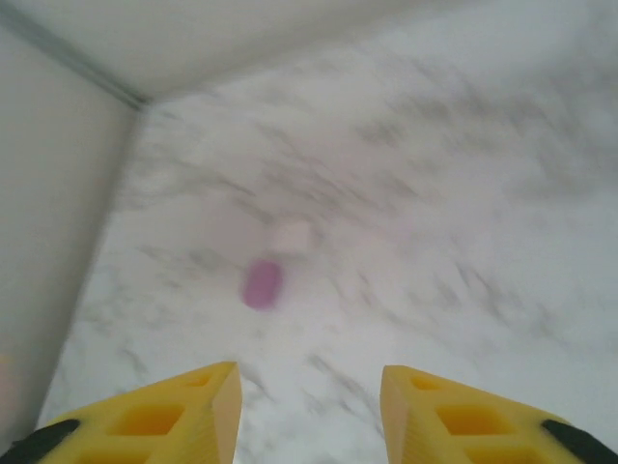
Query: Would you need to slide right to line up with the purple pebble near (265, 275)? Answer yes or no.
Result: No.
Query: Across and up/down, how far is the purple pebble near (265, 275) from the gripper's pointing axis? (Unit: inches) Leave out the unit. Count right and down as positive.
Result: (-2.2, 6.6)
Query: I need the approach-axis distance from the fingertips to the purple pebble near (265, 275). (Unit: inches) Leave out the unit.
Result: 12.4
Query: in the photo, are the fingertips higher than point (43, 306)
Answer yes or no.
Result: No.
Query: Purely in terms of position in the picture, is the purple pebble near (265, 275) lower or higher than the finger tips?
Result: Higher.
